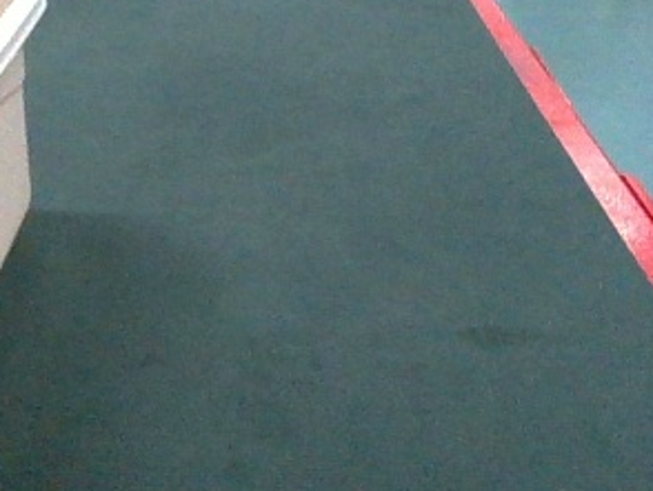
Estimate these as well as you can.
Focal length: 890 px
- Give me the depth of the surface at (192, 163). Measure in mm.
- Somewhere near 640mm.
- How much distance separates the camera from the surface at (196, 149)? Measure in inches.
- That's 25.9in.
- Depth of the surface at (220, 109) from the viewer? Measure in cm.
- Roughly 72.4cm.
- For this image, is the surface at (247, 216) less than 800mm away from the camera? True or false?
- True.
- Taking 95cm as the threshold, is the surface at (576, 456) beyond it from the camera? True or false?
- False.
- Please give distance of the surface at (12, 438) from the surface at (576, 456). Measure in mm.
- roughly 252mm
